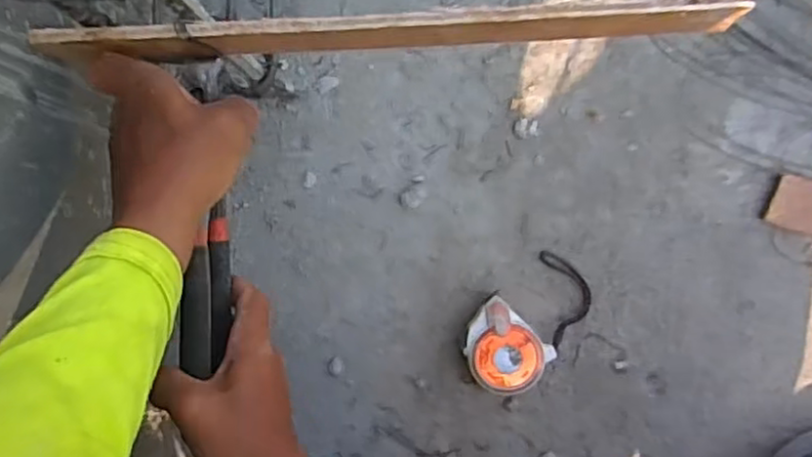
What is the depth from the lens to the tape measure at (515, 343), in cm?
57.6
